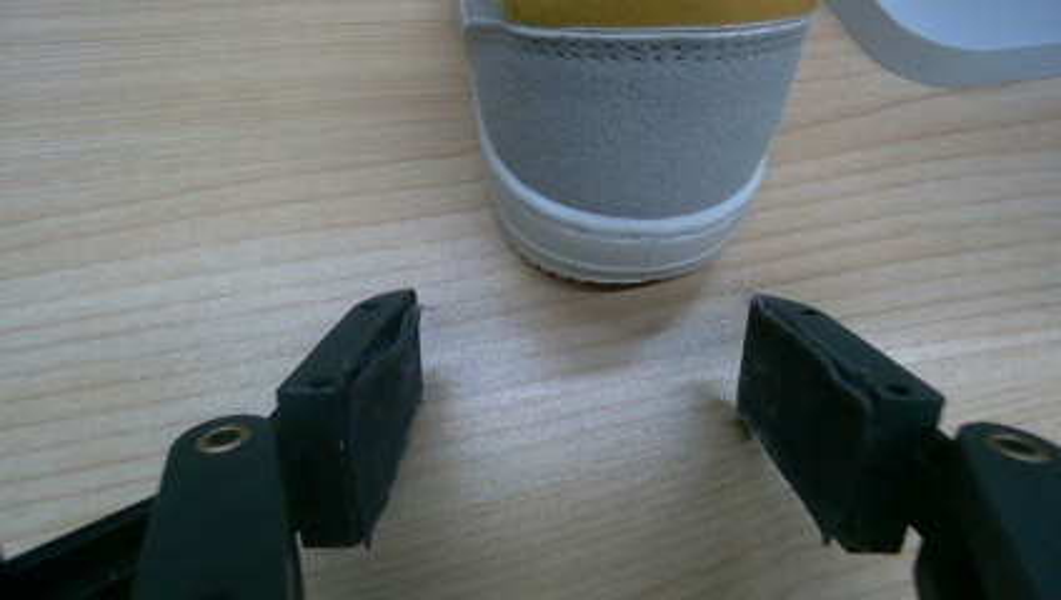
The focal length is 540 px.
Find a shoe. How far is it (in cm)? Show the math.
Location: (631, 96)
Edge pixels: (481, 141), (769, 141)
Size in pixels = 769 - 481 = 288 px
True size ≈ 4.8 cm
Distance = focal length · true size / size in pixels = 540 · 4.8 / 288 = 9.0 cm
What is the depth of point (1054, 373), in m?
0.113
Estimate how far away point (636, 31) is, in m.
0.076
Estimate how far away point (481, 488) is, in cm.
9.9
